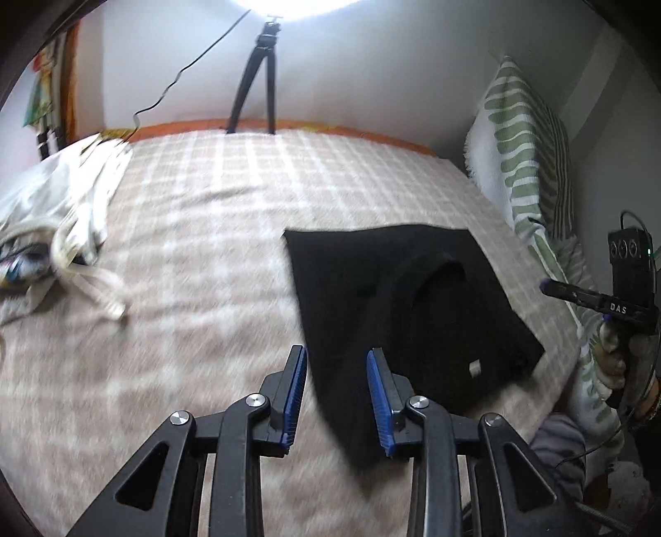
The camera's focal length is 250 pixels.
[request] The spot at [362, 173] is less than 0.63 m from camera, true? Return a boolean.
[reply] True
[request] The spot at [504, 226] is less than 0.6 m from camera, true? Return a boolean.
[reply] True
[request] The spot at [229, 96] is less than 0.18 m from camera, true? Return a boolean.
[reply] False
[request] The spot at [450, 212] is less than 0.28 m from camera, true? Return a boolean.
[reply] False
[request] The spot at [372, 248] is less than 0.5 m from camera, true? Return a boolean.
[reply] True
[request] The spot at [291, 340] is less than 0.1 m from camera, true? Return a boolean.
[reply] False
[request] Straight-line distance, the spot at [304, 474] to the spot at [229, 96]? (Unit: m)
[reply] 0.563 m.
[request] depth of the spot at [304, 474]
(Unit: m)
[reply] 0.128 m.
